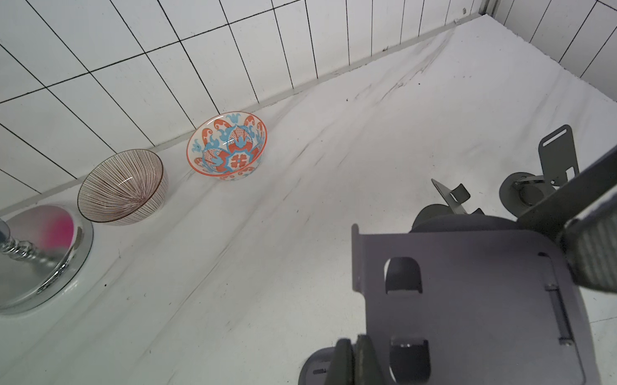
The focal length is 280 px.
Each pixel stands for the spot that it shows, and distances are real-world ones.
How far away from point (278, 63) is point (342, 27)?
0.459ft

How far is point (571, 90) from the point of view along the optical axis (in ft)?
1.501

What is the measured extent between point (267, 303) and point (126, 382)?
170 millimetres

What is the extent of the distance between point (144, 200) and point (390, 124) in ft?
1.362

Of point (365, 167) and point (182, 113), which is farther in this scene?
point (182, 113)

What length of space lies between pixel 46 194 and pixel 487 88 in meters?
0.793

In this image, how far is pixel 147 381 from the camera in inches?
13.63

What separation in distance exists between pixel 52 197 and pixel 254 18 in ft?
1.421

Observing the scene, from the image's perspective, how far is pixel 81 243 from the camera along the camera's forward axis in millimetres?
454

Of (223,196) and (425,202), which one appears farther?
(223,196)

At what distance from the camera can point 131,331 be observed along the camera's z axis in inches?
14.89

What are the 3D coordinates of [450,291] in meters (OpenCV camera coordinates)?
(0.051, 0.033, 0.095)

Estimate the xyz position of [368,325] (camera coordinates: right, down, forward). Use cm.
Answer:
(2.1, 4.3, 9.4)

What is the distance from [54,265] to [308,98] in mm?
444

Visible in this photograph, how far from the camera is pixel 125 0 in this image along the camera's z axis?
413 mm

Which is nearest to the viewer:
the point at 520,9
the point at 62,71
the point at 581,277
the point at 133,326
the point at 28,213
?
the point at 581,277

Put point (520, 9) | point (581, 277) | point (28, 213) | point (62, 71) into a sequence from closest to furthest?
point (581, 277), point (62, 71), point (28, 213), point (520, 9)

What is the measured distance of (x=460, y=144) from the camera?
0.437 metres

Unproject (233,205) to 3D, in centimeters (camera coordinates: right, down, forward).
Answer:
(-11.1, 1.8, 44.7)

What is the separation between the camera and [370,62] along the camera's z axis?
567mm

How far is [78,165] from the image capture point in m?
0.555

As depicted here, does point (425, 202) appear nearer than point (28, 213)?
Yes

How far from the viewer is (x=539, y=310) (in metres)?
0.089
